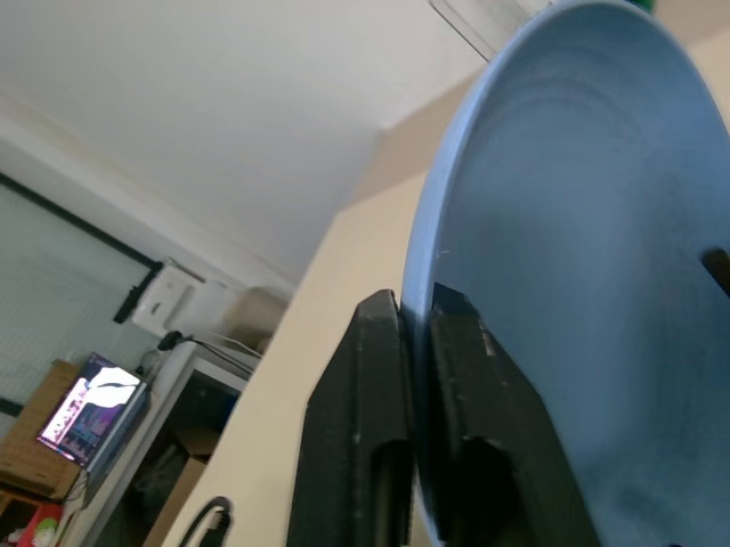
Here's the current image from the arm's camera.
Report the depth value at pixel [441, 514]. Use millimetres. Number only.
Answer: 68
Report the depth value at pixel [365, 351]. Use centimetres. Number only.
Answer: 7.0
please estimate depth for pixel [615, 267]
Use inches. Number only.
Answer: 6.5
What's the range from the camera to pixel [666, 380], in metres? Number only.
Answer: 0.163
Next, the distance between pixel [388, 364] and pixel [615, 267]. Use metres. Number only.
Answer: 0.132
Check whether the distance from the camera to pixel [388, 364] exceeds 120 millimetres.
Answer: No
